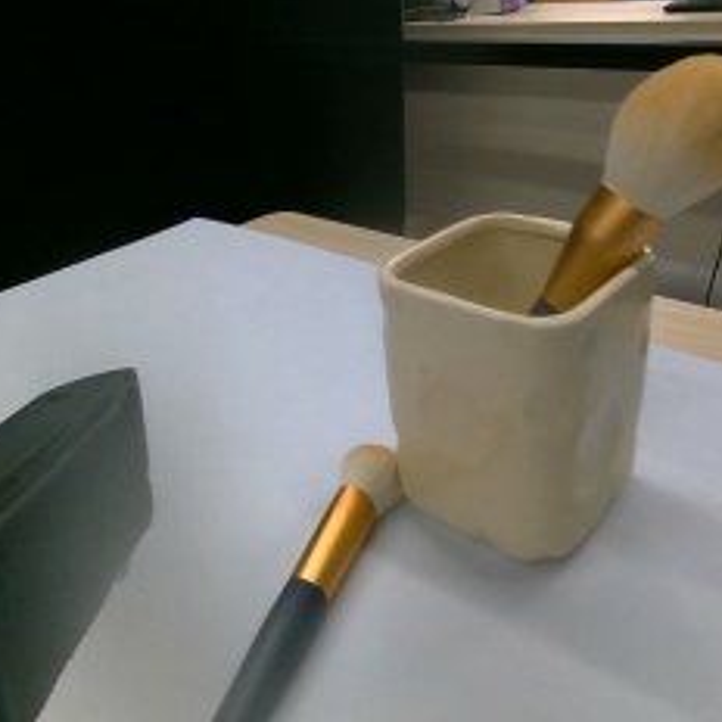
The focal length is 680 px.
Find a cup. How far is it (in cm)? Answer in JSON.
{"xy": [515, 387], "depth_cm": 21.4}
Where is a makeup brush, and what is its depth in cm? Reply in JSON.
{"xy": [689, 122], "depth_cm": 20.4}
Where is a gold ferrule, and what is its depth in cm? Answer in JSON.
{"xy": [343, 527], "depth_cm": 26.1}
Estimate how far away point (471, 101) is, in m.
1.652
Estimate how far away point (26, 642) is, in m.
0.062
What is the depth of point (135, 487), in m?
0.083
